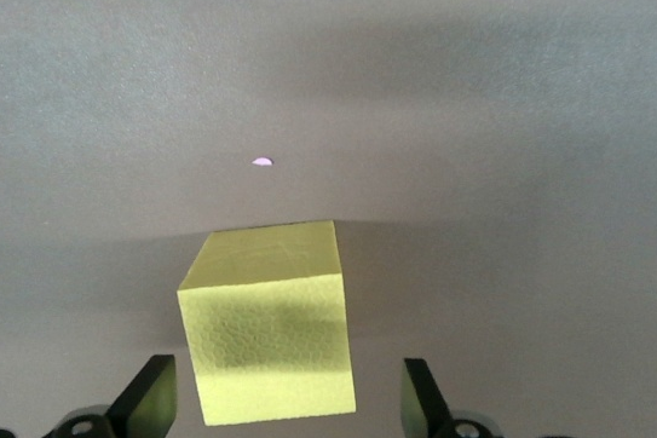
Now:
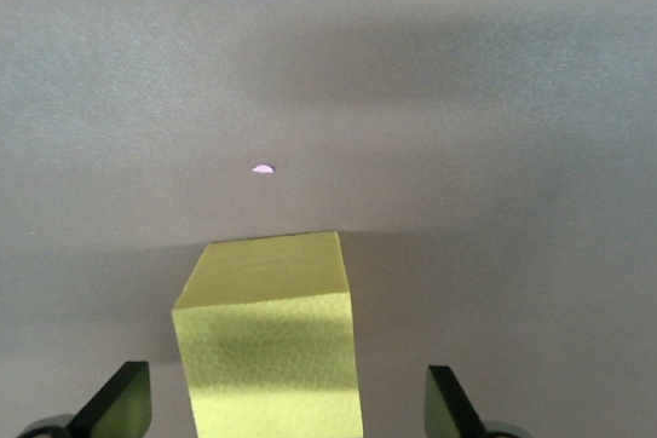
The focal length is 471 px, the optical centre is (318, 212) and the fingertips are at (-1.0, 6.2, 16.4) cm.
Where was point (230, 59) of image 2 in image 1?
[231, 58]
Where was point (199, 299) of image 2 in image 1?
[201, 281]
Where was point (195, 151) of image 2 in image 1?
[198, 145]
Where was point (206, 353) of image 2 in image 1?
[209, 331]
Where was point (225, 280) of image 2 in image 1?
[226, 264]
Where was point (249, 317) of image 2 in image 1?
[248, 297]
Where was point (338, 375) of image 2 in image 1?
[331, 352]
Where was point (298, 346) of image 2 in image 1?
[294, 325]
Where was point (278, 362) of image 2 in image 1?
[276, 339]
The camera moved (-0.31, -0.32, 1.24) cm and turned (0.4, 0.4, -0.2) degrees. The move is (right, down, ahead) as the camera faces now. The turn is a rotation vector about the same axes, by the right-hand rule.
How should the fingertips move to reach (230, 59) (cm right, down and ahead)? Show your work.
Match in image 1: (231, 58)
Lens distortion: small
Without the rotation = (231, 58) rotated by (-0.4, -0.4, 0.2) degrees = (228, 61)
Disparity in x = 228 - 230 = -2 px, too small to triangulate
Depth by eye ~ 19.4 cm
Right of the camera = (x - centre x) * depth / focal length = (230 - 318) * 19.4 / 471 = -3.6 cm
Down from the camera = (y - centre y) * depth / focal length = (59 - 212) * 19.4 / 471 = -6.3 cm
From the fingertips = (right, down, depth) - fingertips = (-3.6, -6.3, 19.4) - (-1.0, 6.2, 16.4) = (-2.6, -12.5, 3.0) cm
Is that point where the fingertips would close? no
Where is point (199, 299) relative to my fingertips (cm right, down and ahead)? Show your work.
Match in image 1: (201, 281)
Lens distortion: small
Without the rotation = (201, 281) rotated by (-0.4, -0.4, 0.2) degrees = (197, 284)
Disparity in y = 284 - 299 = -15 px
Pixels from centre = 284 - 212 = 72 px
Depth = (focal length * move down - pixels from centre * move ahead) / disparity = (471 * (-0.32) - 72 * 1.24) / (-15) = (-150.72 - 89.28) / (-15) = -240 / (-15) = 16.0 cm
Right of the camera = (x - centre x) * depth / focal length = (199 - 318) * 16.0 / 471 = -4.0 cm
Down from the camera = (y - centre y) * depth / focal length = (299 - 212) * 16.0 / 471 = 3.0 cm
From the fingertips = (right, down, depth) - fingertips = (-4.0, 3.0, 16.0) - (-1.0, 6.2, 16.4) = (-3.0, -3.2, -0.4) cm
Is that point where the fingertips would close? no
